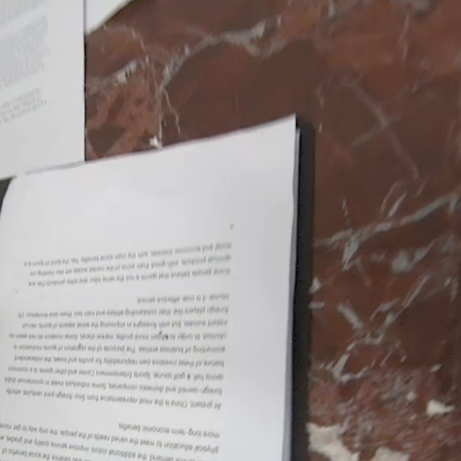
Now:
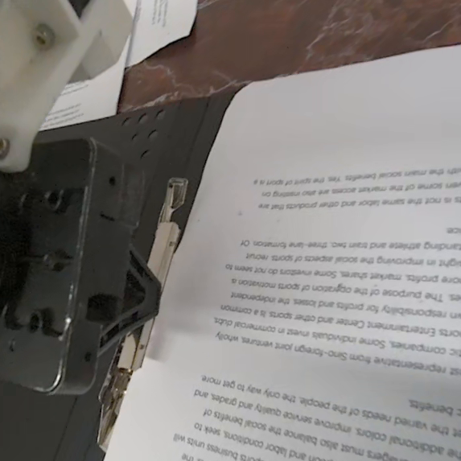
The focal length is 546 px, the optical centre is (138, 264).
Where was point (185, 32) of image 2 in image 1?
out of view
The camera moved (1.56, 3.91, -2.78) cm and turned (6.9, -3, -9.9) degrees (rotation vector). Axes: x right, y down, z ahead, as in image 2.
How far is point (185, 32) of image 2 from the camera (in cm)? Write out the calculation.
Match in image 1: out of view, so can't triangulate
Depth ~ 43.2 cm
